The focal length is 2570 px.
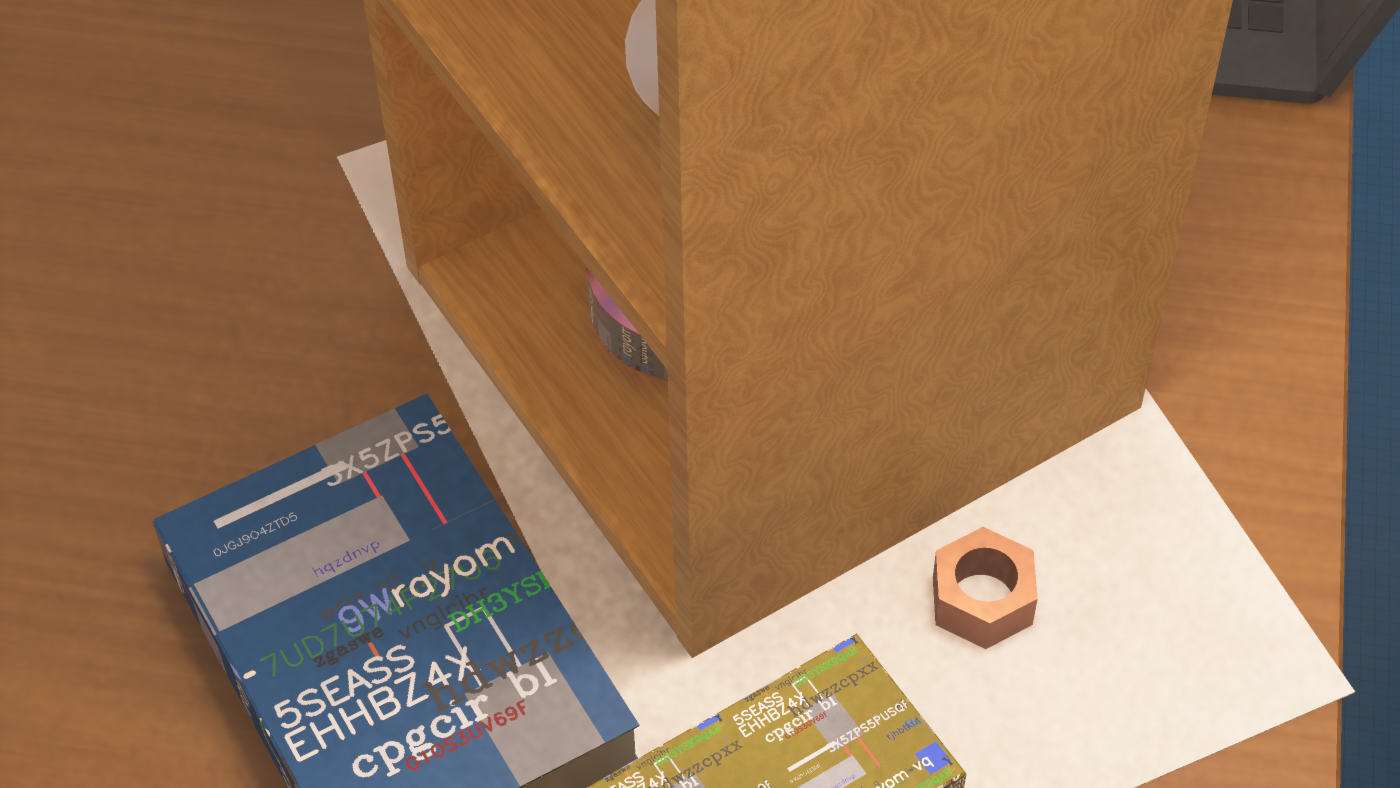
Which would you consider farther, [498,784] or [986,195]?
[498,784]

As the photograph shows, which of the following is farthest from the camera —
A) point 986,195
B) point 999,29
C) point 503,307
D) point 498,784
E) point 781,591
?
point 503,307

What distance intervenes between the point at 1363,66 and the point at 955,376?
1.558 m

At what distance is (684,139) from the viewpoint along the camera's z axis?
0.762 m

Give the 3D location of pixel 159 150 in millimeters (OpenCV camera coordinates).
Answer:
(-245, -111, 1167)

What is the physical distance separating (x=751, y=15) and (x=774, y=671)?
34.6 centimetres

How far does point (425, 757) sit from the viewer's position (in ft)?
3.114

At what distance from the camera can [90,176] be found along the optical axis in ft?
3.802

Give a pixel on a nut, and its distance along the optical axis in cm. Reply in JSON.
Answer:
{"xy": [994, 563], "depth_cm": 102.2}

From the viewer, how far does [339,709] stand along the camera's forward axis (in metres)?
0.961

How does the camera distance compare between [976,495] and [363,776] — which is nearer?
[363,776]

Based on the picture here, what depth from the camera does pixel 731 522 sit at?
3.110 feet

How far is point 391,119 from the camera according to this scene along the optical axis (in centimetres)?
103.5

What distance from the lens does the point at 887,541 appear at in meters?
1.033

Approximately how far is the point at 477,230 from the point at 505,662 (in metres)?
0.225

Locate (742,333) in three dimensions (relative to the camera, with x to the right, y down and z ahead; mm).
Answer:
(14, -20, 858)

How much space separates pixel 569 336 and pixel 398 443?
97 mm

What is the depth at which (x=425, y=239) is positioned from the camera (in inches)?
43.28
